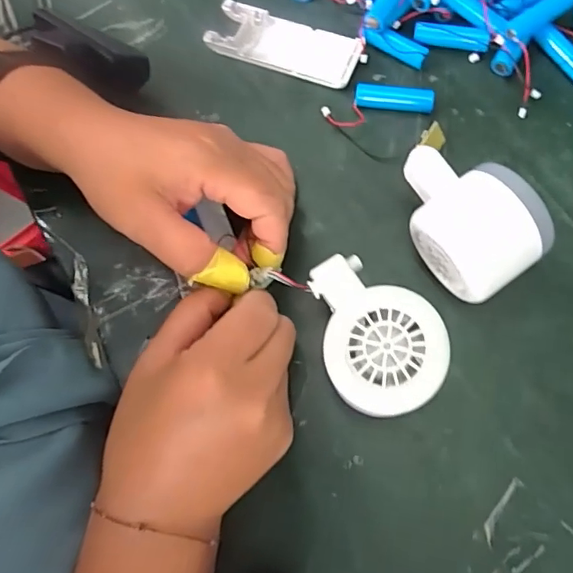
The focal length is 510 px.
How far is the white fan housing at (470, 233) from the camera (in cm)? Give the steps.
Opposite edges: (482, 163), (482, 303)
True size ≈ 7.7 cm
Size in the image = 303 - 163 = 140 px
Depth = focal length * true size / size in the image = 510 * 7.7 / 140 = 28.1 cm
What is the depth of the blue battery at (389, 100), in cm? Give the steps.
Opposite edges: (354, 95), (434, 102)
True size ≈ 5.3 cm
Size in the image = sqrt((434 - 354)^2 + (102 - 95)^2) = 80 px
Depth = focal length * true size / size in the image = 510 * 5.3 / 80 = 33.8 cm
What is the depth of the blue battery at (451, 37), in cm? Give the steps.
Opposite edges: (413, 32), (490, 42)
True size ≈ 5.3 cm
Size in the image = sqrt((490 - 413)^2 + (42 - 32)^2) = 78 px
Depth = focal length * true size / size in the image = 510 * 5.3 / 78 = 34.7 cm
